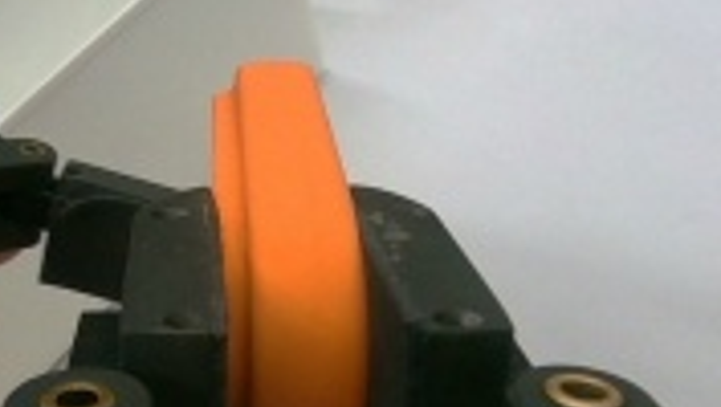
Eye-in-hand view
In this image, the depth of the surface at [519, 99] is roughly 37.0cm.
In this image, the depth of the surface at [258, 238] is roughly 8.2cm.
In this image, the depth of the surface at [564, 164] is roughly 33.6cm.
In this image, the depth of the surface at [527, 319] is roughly 28.7cm.
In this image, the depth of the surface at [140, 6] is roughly 30.6cm.
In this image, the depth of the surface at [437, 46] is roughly 41.2cm.
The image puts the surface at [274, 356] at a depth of 7.9cm.
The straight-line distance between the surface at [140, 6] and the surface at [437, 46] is 15.2cm.
